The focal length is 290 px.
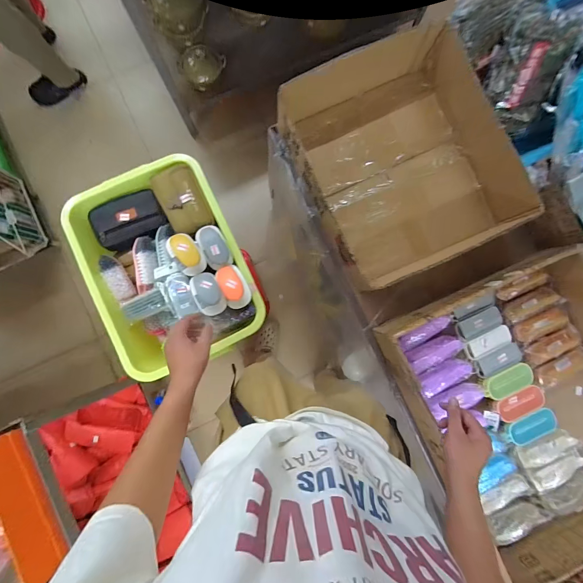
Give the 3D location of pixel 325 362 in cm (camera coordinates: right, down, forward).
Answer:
(16.5, 34.8, 144.6)

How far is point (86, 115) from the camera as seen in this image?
147.4 cm

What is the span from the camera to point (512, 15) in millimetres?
699

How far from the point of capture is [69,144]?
1484 mm

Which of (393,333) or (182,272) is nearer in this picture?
(393,333)

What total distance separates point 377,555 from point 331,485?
0.225 ft

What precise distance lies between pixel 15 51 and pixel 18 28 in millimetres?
99

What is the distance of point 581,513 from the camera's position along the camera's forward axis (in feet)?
2.095

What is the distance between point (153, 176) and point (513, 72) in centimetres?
91.7

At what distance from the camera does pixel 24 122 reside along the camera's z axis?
4.540 feet

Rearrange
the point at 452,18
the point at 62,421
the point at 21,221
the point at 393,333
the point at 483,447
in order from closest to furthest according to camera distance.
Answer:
1. the point at 483,447
2. the point at 393,333
3. the point at 452,18
4. the point at 62,421
5. the point at 21,221

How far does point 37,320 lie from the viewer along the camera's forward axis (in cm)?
154.0

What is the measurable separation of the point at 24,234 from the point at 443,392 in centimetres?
170.5

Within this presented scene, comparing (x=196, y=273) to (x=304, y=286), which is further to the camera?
(x=304, y=286)

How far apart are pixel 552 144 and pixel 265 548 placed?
0.915 m

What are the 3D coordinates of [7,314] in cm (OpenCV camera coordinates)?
(-141.8, 11.3, 146.5)

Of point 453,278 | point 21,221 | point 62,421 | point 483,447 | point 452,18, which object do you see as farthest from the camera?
point 21,221

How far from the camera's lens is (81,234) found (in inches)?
28.95

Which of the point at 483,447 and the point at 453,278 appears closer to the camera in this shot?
the point at 483,447

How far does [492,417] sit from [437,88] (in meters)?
0.833

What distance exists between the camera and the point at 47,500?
2.261ft

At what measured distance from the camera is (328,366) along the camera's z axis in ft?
4.673

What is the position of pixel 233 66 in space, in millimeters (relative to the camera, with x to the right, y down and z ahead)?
(-270, -1047, 1365)
